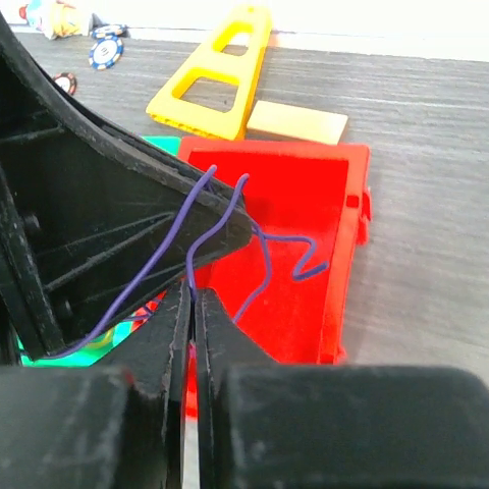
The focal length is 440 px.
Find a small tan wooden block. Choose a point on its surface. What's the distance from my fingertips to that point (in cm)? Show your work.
Where the fingertips would meet: at (192, 296), depth ≈ 14.9 cm
Small tan wooden block: at (278, 119), depth ≈ 34.6 cm
Forward = object depth - fingertip depth = 34.6 - 14.9 = 19.7 cm
Right of the fingertips ≈ 6.4 cm
Down from the fingertips ≈ -11.6 cm
Total distance = sqrt(forward^2 + right^2 + down^2) = sqrt(19.7^2 + 6.4^2 + (-11.6)^2) = 23.7 cm
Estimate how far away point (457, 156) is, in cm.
30.2
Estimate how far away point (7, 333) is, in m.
0.11
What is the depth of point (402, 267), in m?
0.30
